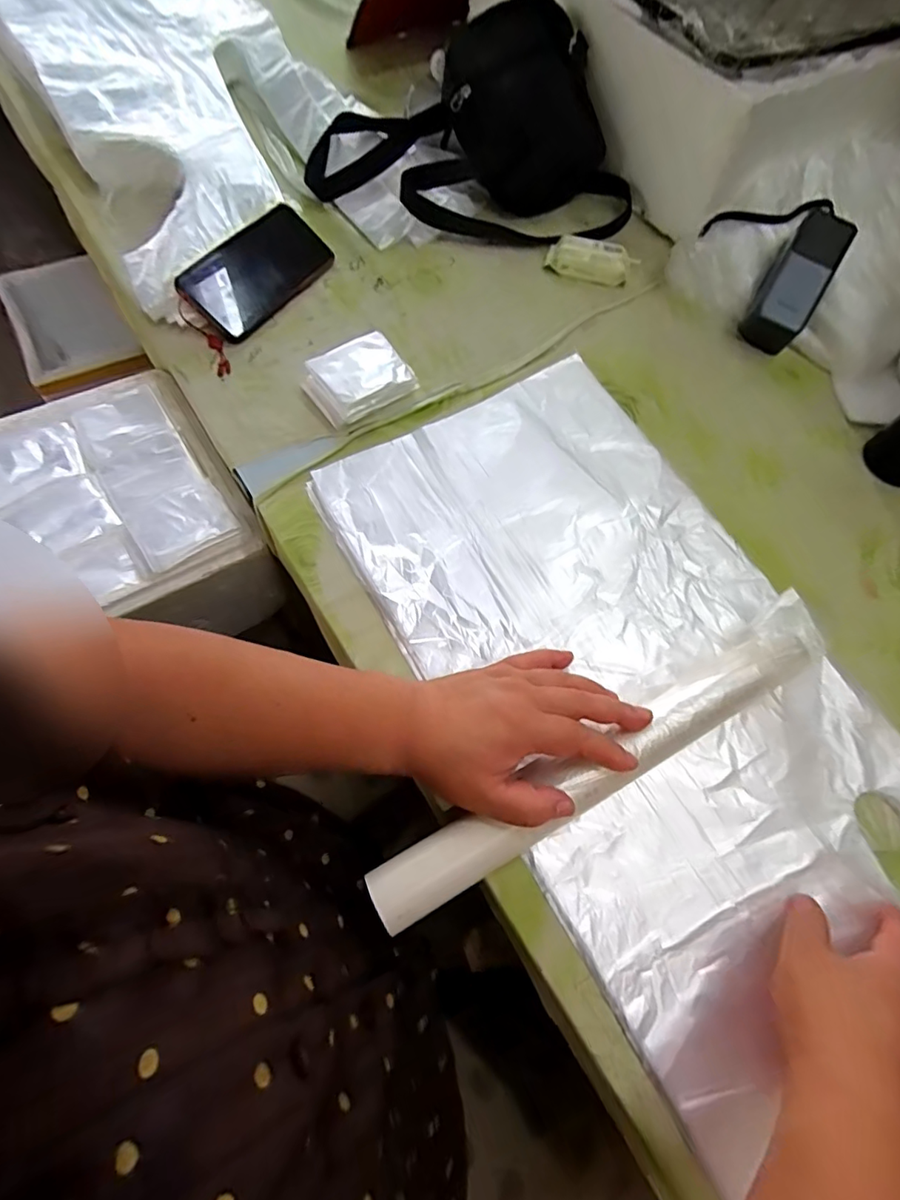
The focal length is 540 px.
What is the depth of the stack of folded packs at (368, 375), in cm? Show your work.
Endpoints: (311, 401), (398, 353)
Real size ≈ 9.4 cm
Apparent size = √((398 - 311)² + (401 - 353)²) = 99 px
Depth = focal length × real size / apparent size = 540 × 9.4 / 99 = 51.3 cm
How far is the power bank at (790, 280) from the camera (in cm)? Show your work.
Endpoints: (831, 207), (752, 347)
Real size ≈ 16.8 cm
Apparent size = √((831 - 752)² + (347 - 207)²) = 161 px
Depth = focal length × real size / apparent size = 540 × 16.8 / 161 = 56.3 cm
